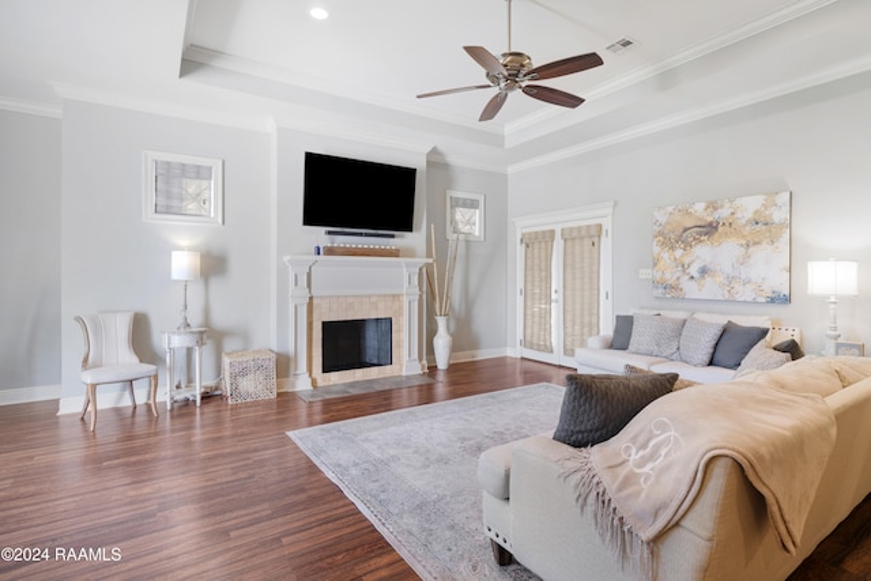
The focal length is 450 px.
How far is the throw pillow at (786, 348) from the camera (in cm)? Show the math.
Opposite edges: (774, 350), (795, 340)
True span ≈ 18.8 cm
Span in pixels = √((795 - 774)² + (350 - 340)²) = 23 px
Depth = focal length × true span / span in pixels = 450 × 18.8 / 23 = 367.8 cm
